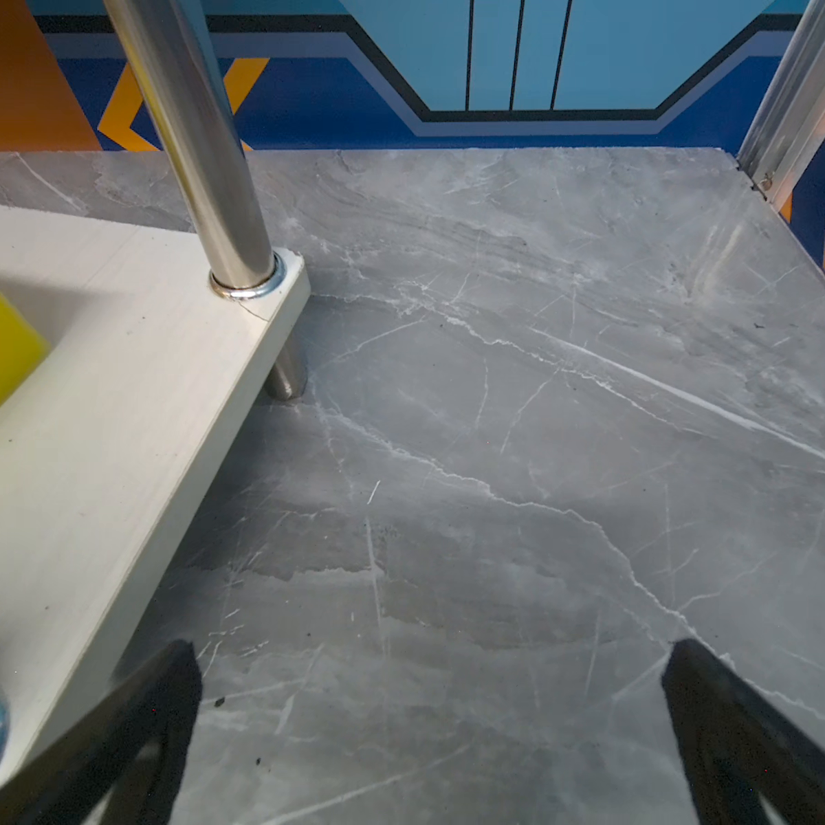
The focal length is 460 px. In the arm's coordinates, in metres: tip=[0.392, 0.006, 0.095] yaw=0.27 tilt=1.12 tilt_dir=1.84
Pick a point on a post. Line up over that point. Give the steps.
Post: pixel (185, 98)
Going straight down, the gripper lands at: (433, 712)
Gap right in the picture ≈ -0.073 m
Gap up in the picture ≈ 0.131 m
Picture right, in the arm's axes = (cos(yaw), sin(yaw)) = (cos(0.27), sin(0.27)) = (0.964, 0.267)
Picture up, in the arm's axes = (-sin(yaw), cos(yaw)) = (-0.267, 0.964)
Move = gap right × picture right + gap up × picture up = -0.073 × (0.964, 0.267) + 0.131 × (-0.267, 0.964) = (-0.105, 0.107) m
Goal = tip + move = (0.392, 0.006) + (-0.105, 0.107) = (0.287, 0.113) m
Distance to move = √((-0.105)² + 0.107²) = 0.150 m
Already lined up (within 0.02 m)? 0.150 ≥ 0.02, so no
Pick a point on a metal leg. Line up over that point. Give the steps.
Metal leg: pixel (286, 382)
Going straight down, the gripper lands at: (433, 712)
Gap right in the picture ≈ -0.073 m
Gap up in the picture ≈ 0.129 m
Picture right, in the arm's axes = (cos(yaw), sin(yaw)) = (cos(0.27), sin(0.27)) = (0.964, 0.267)
Picture up, in the arm's axes = (-sin(yaw), cos(yaw)) = (-0.267, 0.964)
Move = gap right × picture right + gap up × picture up = -0.073 × (0.964, 0.267) + 0.129 × (-0.267, 0.964) = (-0.105, 0.105) m
Goal = tip + move = (0.392, 0.006) + (-0.105, 0.105) = (0.287, 0.111) m
Distance to move = √((-0.105)² + 0.105²) = 0.148 m
Already lined up (within 0.02 m)? 0.148 ≥ 0.02, so no
